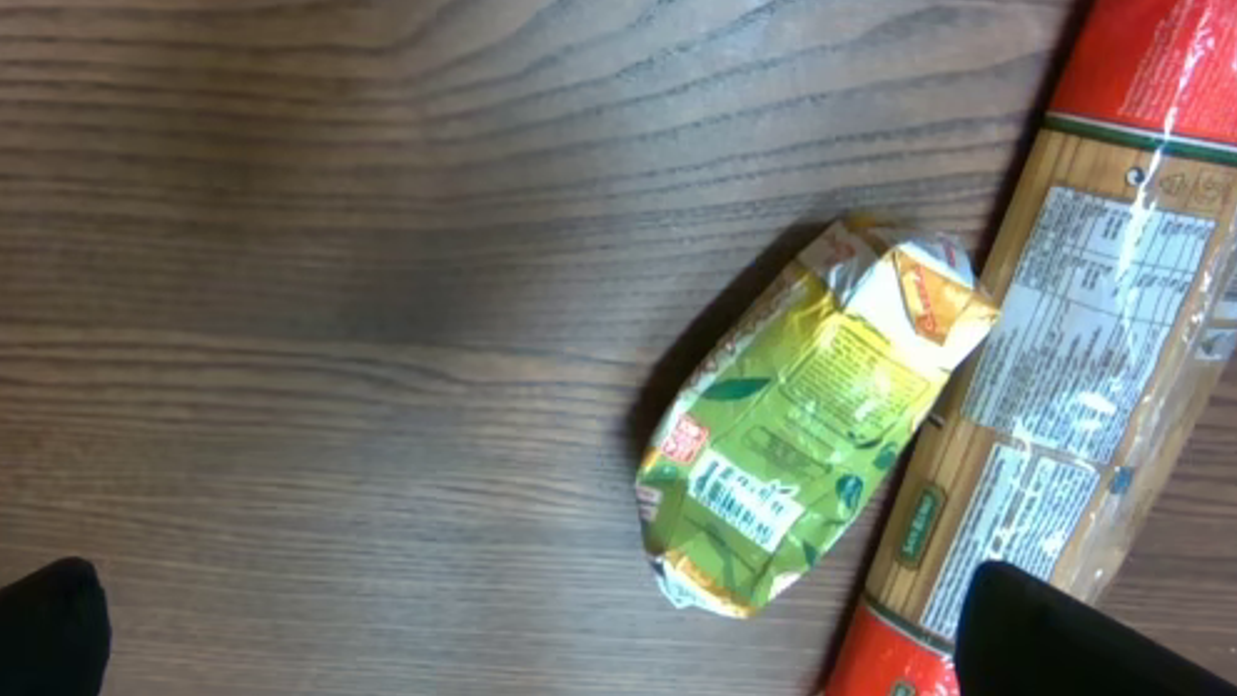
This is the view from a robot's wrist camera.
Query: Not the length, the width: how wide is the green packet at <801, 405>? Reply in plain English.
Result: The green packet at <801, 405> has a width of 0.064 m.
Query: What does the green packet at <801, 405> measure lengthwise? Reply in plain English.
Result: At its longest, the green packet at <801, 405> measures roughly 0.141 m.
